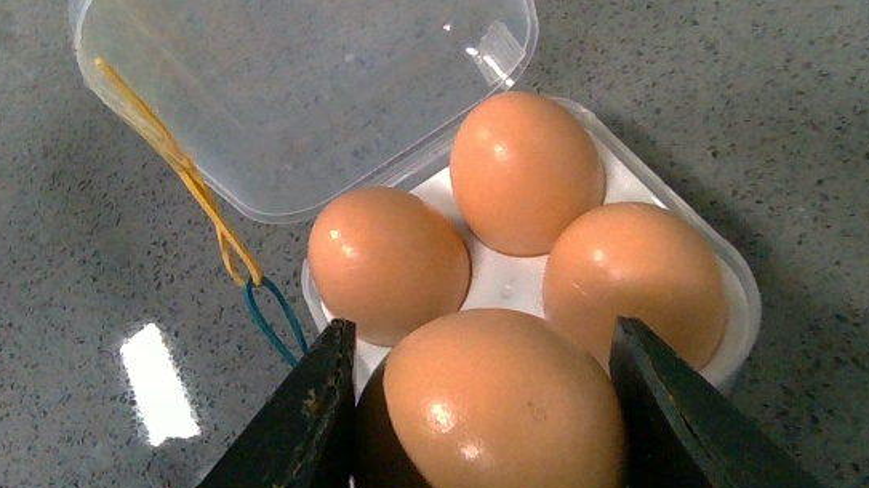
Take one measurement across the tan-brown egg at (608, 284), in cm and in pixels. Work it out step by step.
Real span ≈ 3.9 cm
Opposite edges: (543, 283), (722, 286)
Span in the image = √((722 − 543)² + (286 − 283)²) = 179 px
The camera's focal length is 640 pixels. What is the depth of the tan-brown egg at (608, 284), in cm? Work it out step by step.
Depth = focal length × real span / span in the image = 640 × 3.9 / 179 = 13.9 cm
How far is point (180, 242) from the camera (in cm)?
27.5
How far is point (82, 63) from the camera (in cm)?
12.8
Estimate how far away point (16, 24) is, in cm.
46.2
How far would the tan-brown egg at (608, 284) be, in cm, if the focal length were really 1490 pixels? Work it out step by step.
Depth = focal length × real span / span in the image = 1490 × 3.9 / 179 = 32.5 cm
